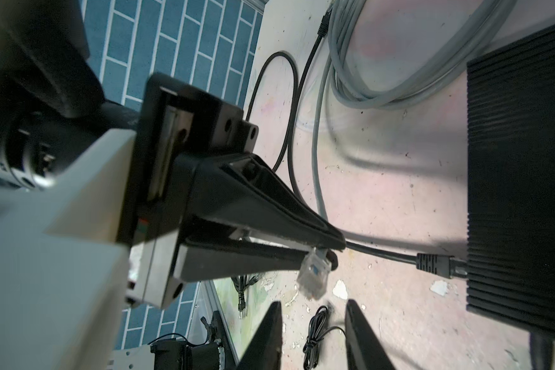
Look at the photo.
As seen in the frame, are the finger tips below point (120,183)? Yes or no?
Yes
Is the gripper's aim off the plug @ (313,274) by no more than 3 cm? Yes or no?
Yes
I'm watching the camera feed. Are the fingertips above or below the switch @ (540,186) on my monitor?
Below
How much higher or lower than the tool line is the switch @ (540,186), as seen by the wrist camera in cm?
4.3 cm up
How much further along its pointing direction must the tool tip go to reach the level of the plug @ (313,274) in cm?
0.5 cm
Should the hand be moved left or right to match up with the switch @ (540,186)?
Right
